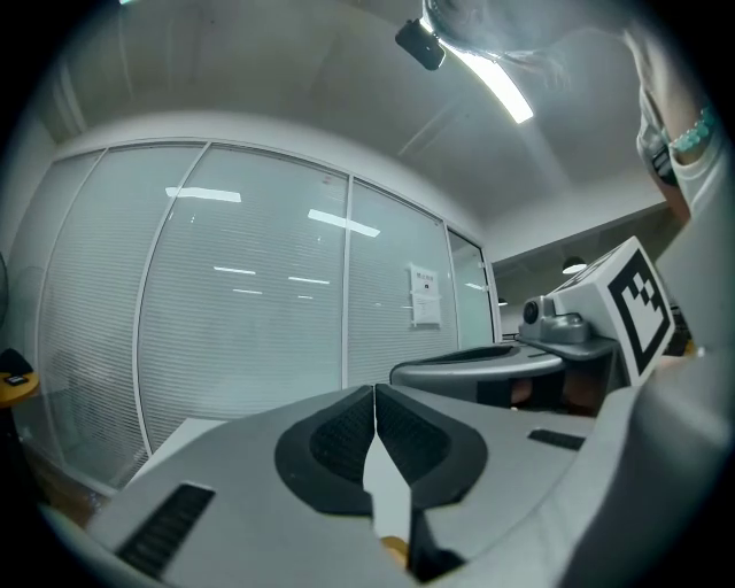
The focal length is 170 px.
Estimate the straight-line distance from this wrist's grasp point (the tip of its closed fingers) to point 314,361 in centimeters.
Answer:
82.5

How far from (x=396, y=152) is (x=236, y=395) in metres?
2.35

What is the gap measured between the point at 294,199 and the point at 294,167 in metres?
0.29

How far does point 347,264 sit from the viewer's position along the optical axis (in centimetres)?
101.9

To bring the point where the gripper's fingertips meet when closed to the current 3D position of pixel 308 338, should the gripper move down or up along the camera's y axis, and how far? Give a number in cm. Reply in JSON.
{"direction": "down", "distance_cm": 17.1}

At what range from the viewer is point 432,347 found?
4.044ft

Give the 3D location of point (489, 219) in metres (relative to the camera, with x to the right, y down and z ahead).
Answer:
(1.781, -1.093, 2.130)

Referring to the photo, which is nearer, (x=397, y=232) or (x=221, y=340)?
(x=221, y=340)

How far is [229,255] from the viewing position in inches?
28.00

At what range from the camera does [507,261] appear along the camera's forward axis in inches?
76.35

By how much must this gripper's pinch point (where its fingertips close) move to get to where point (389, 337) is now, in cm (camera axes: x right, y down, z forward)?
(12.6, 21.9, 95.9)

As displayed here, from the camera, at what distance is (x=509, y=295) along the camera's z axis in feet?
16.65

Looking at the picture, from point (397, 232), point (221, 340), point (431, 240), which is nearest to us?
point (221, 340)

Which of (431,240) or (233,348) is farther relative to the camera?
(431,240)

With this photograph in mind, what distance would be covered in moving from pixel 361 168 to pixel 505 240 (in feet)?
6.69

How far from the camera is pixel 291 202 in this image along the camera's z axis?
0.92 m

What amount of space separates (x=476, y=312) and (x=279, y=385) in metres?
1.88

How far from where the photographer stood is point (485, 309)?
5.993 feet

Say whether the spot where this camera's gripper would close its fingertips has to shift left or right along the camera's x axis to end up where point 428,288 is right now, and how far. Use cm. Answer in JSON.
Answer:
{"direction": "right", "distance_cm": 46.8}

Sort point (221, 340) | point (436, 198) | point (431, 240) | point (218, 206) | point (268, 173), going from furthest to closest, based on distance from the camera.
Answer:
1. point (436, 198)
2. point (431, 240)
3. point (268, 173)
4. point (218, 206)
5. point (221, 340)

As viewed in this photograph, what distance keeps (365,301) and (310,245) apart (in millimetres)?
459

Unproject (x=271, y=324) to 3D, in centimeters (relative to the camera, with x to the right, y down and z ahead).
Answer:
(-46.7, 14.7, 76.4)

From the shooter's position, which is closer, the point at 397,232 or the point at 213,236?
the point at 213,236

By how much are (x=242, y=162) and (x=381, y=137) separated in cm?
133.2

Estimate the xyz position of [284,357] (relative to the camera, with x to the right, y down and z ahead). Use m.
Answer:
(-0.408, 0.309, 0.762)

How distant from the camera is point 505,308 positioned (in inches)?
211.10

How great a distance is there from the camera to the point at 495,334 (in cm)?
181.3
